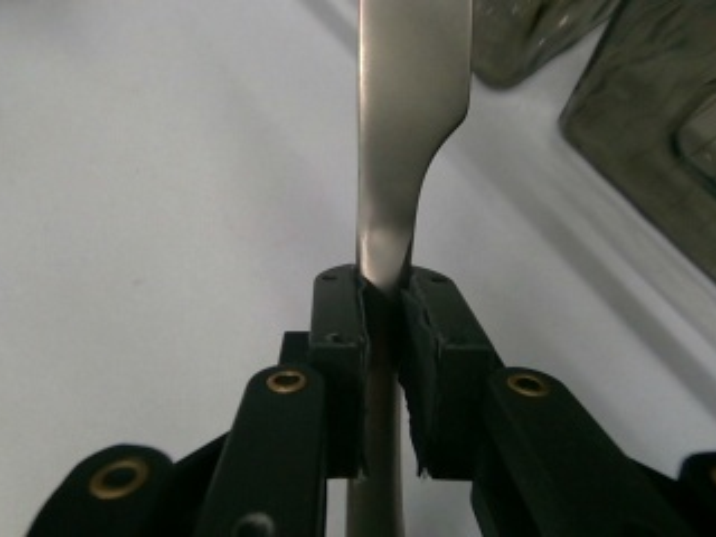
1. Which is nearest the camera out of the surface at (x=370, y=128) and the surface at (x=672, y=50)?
surface at (x=370, y=128)
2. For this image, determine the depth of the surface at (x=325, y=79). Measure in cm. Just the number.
19.9
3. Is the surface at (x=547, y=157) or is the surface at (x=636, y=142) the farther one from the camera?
surface at (x=547, y=157)
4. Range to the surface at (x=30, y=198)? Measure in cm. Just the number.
19.6
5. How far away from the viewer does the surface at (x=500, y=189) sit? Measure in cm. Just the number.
17.7
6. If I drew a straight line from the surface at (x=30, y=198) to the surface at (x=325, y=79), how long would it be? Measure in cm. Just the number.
13.4
